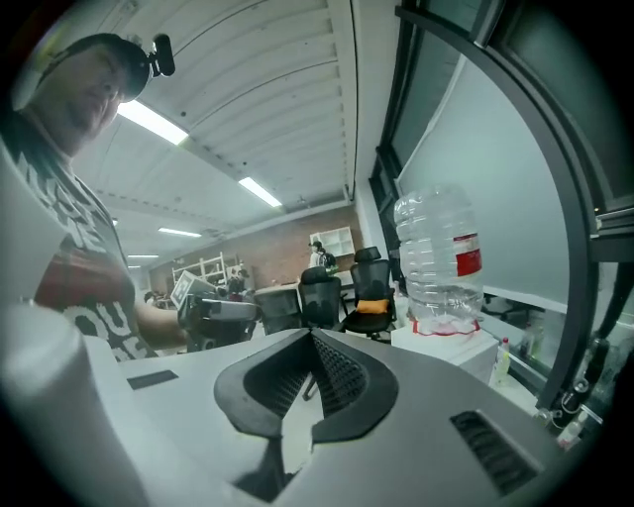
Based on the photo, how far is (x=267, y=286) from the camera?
382.9 centimetres

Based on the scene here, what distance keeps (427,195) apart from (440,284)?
9.10 inches

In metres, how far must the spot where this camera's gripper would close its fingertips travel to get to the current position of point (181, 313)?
0.211

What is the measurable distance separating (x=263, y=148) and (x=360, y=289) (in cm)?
222.7

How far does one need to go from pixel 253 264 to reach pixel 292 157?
290.8 cm

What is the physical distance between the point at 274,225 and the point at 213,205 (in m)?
1.566

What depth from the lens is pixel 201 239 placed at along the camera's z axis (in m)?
3.740

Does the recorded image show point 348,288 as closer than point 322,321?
No

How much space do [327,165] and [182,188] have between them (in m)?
2.474

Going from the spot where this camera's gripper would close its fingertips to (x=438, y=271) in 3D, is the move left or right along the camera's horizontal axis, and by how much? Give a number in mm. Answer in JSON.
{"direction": "right", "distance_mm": 319}

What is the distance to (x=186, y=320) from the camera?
16.9 cm

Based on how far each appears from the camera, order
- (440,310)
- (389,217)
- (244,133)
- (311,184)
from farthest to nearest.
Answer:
(311,184) > (389,217) > (244,133) > (440,310)

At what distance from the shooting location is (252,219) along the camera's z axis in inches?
150.88

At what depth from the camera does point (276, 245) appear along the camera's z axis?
12.503ft

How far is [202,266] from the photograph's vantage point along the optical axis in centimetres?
362.4

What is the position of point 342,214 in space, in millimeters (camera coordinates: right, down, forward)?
(658, -934, 3609)

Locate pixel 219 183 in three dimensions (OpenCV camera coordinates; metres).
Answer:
(-1.561, -1.109, 2.054)

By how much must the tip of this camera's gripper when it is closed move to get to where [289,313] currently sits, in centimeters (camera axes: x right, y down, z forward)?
(-27.3, 60.9, 142.2)

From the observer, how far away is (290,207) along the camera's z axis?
3841 millimetres

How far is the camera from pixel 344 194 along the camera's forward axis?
339.3 centimetres

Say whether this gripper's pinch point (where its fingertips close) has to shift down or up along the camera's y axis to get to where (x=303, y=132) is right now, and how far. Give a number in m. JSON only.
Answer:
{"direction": "up", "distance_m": 1.560}

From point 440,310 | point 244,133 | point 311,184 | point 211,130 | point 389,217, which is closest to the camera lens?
point 440,310

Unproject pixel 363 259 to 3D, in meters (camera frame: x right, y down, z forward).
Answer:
(0.584, 0.098, 1.791)

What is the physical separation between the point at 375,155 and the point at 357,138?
502mm

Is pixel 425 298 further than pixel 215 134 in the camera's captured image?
No

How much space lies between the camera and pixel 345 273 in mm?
3426
